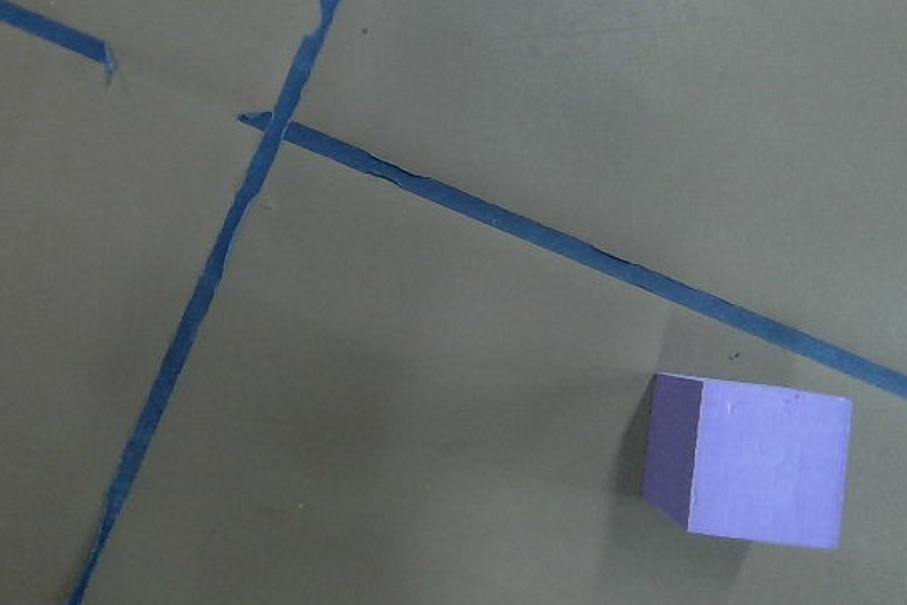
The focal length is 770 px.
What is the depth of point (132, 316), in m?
0.366
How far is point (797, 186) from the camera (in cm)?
36.1
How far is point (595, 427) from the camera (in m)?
0.361
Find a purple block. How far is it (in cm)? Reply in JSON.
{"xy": [745, 458], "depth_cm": 30.1}
